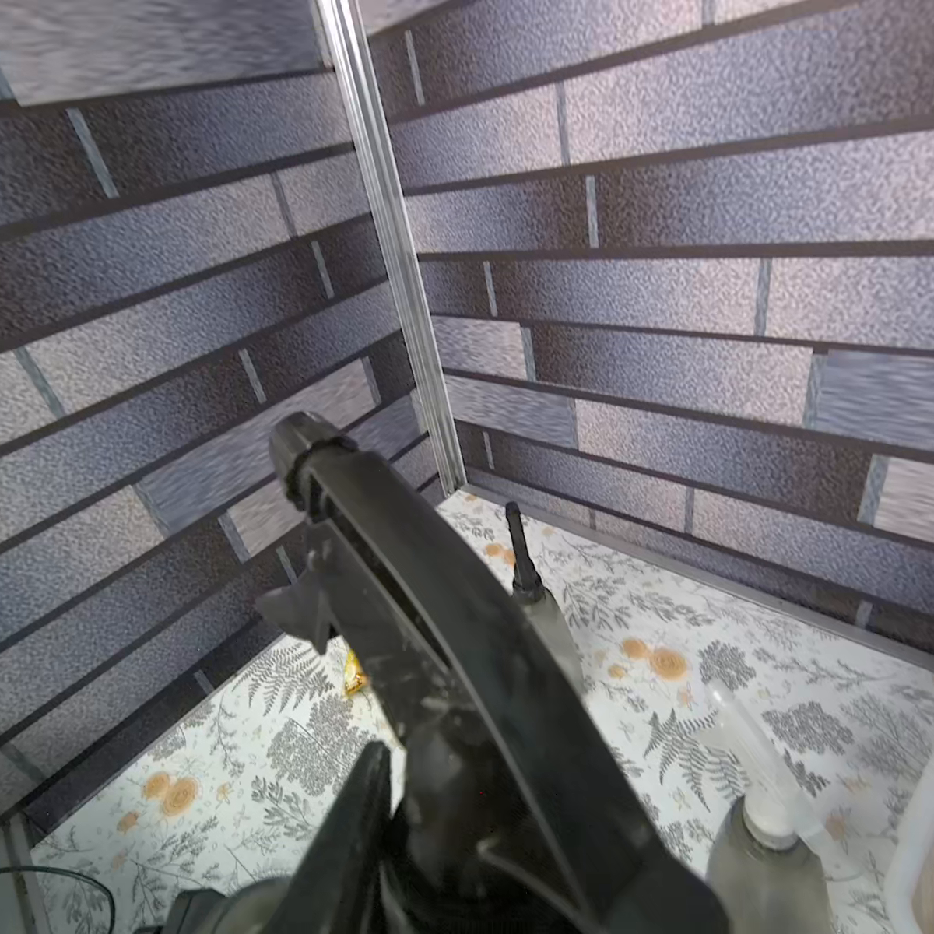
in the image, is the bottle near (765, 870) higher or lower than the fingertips lower
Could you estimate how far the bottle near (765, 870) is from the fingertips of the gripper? 35.2 cm
